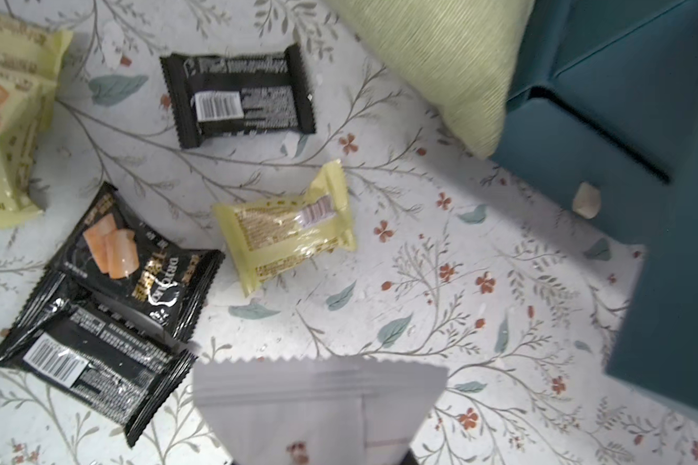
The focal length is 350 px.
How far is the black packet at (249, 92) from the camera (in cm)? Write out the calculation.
True span ≈ 8.4 cm
Endpoints: (172, 102), (309, 85)
Span in the image = √((309 - 172)² + (102 - 85)²) = 138 px
Depth = focal length · true span / span in the image = 350 · 8.4 / 138 = 21.3 cm
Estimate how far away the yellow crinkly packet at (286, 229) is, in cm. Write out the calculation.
True span ≈ 7.6 cm
Endpoints: (229, 251), (349, 206)
Span in the image = √((349 - 229)² + (251 - 206)²) = 128 px
Depth = focal length · true span / span in the image = 350 · 7.6 / 128 = 20.8 cm
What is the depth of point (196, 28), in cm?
22.1
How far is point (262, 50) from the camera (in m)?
0.233
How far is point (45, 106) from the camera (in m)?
0.175
